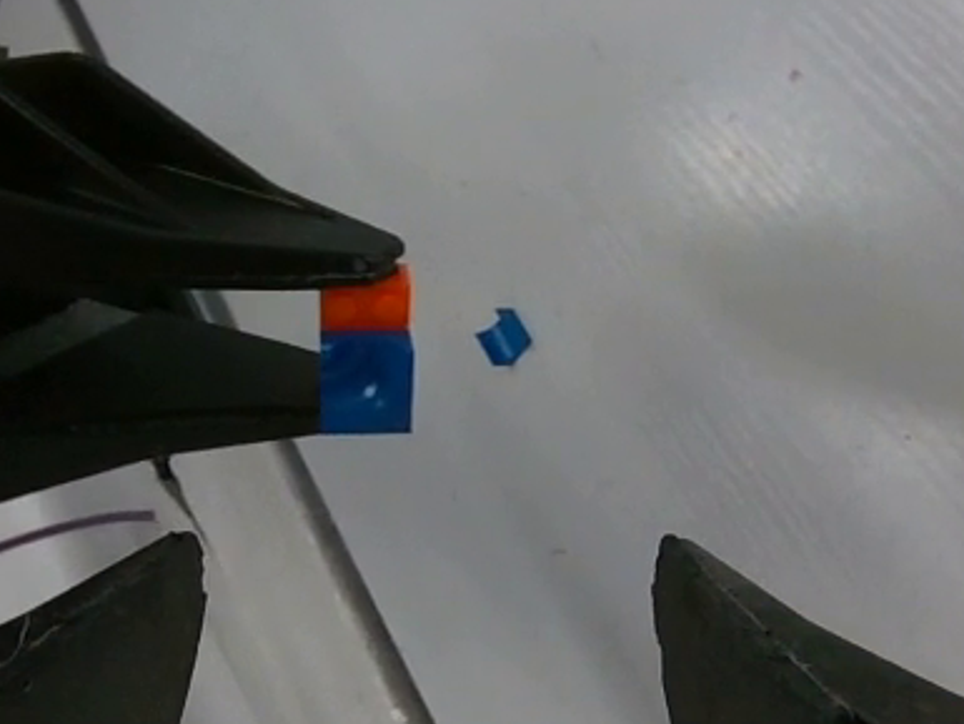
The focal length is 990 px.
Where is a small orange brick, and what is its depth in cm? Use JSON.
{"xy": [381, 304], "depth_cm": 16.8}
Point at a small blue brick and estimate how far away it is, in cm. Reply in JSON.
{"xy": [366, 367], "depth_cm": 16.8}
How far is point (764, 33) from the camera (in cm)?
29.1
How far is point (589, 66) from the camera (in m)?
0.340
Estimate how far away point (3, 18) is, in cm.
70.5
